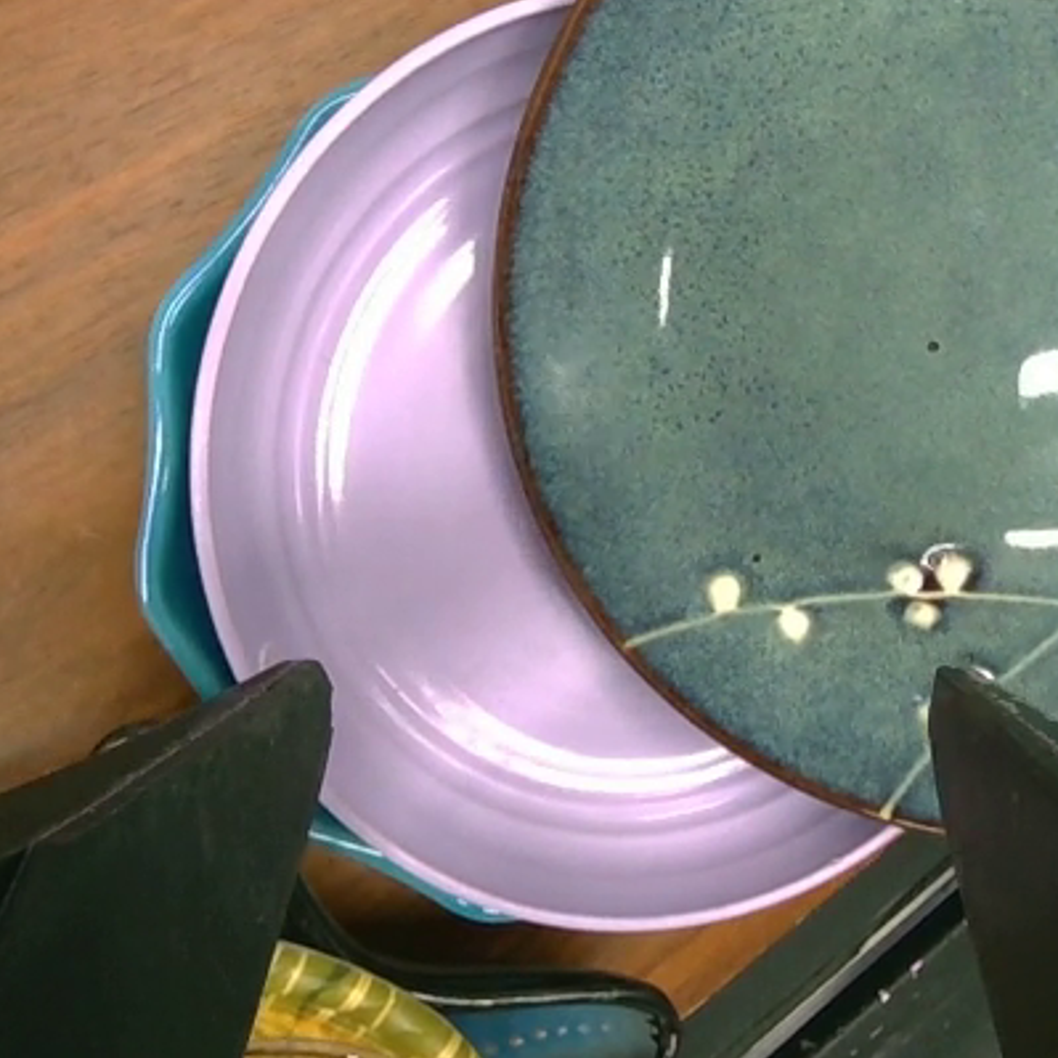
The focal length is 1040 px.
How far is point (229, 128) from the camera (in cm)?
21.0
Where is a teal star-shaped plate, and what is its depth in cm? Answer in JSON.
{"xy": [173, 407], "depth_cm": 18.9}
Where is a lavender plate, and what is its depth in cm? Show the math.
Position in the image: (417, 645)
Opposite edges: (326, 119), (630, 931)
Size in the image = sqrt((630 - 326)^2 + (931 - 119)^2) = 867 px
Physical size ≈ 17.4 cm
Distance = focal length * physical size / size in the image = 1040 * 17.4 / 867 = 20.9 cm
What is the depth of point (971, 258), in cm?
20.4
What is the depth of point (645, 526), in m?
0.219
